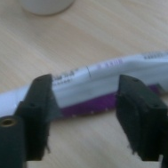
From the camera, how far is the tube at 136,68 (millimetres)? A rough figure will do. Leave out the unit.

148

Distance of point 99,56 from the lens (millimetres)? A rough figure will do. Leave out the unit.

190

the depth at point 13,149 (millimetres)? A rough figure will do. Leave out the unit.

56

